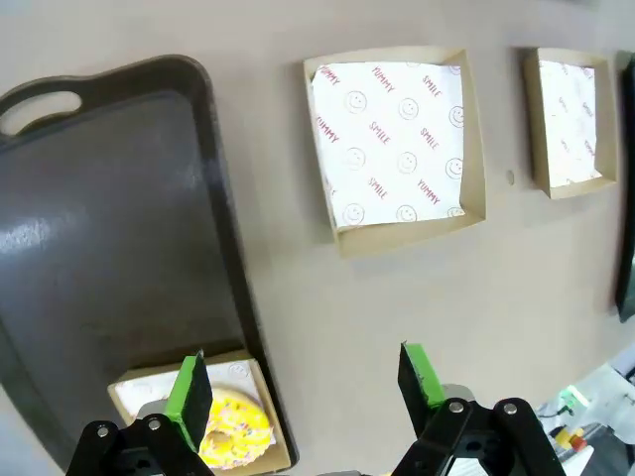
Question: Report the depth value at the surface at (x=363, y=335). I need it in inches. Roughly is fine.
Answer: About 13 inches

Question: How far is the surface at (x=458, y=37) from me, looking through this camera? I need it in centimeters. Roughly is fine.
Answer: About 26 centimeters

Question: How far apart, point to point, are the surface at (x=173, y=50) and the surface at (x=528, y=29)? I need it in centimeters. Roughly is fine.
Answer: About 33 centimeters

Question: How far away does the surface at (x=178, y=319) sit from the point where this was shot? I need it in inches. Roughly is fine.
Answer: About 11 inches

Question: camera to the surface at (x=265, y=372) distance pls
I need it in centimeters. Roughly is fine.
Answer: About 30 centimeters

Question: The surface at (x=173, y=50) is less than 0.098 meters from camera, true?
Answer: Nope

